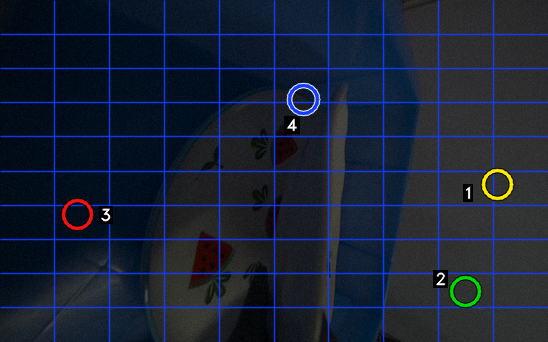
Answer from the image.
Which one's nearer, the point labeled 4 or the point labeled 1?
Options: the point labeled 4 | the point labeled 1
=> the point labeled 4
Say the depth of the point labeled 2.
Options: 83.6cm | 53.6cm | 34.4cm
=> 53.6cm
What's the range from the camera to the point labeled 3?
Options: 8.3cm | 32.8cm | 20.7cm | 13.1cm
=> 8.3cm
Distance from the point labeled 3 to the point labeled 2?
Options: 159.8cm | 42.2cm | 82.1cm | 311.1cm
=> 82.1cm
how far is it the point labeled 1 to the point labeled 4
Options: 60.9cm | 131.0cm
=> 60.9cm
